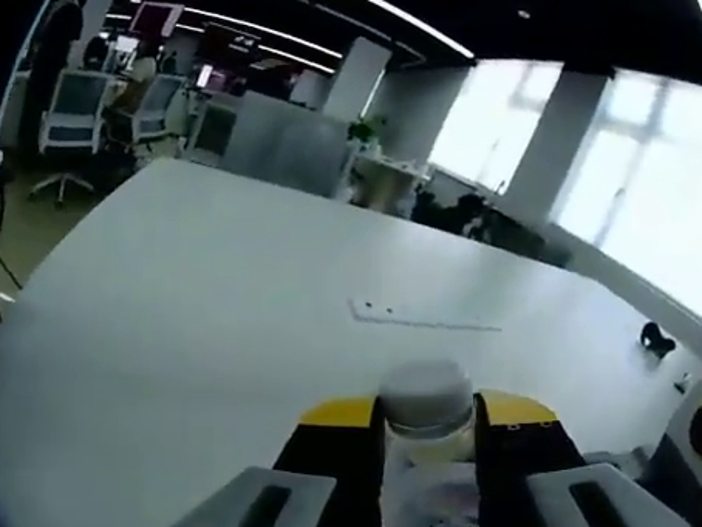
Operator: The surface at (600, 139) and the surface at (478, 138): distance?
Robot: 1.65 m
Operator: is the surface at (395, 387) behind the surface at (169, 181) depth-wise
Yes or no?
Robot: No
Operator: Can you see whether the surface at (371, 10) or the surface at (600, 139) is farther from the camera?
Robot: The surface at (371, 10)
